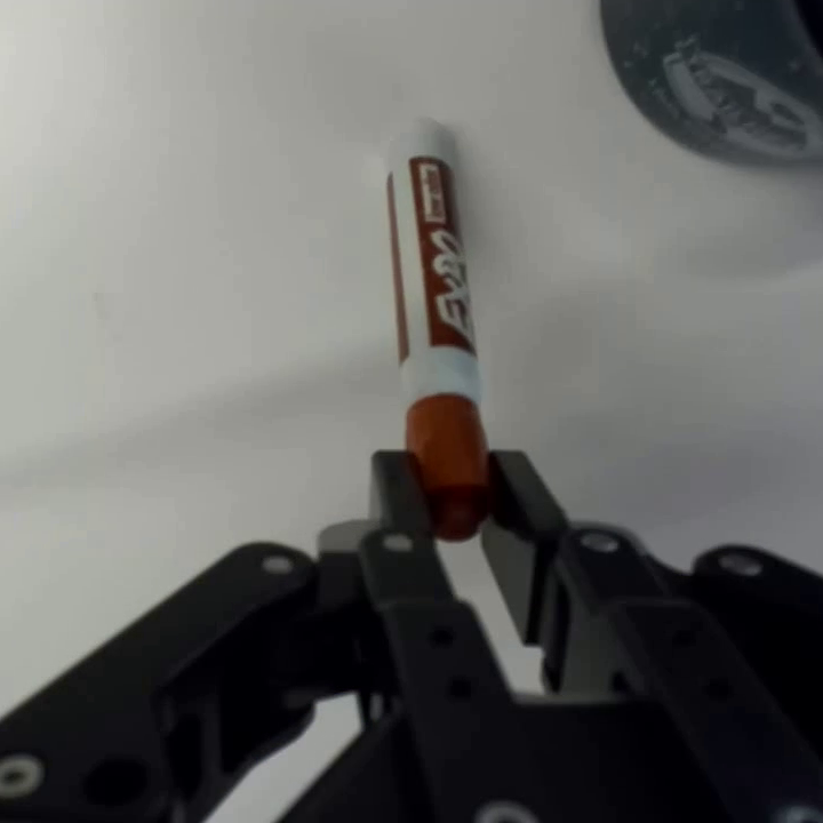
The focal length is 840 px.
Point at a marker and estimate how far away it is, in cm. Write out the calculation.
Location: (438, 367)
Endpoints: (398, 333), (472, 327)
Size in pixels = √((472 - 398)² + (333 - 327)²) = 74 px
True size ≈ 1.6 cm
Depth = focal length · true size / size in pixels = 840 · 1.6 / 74 = 18.2 cm
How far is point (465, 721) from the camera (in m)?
0.083
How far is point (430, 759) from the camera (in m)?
0.076
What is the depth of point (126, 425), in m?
0.251
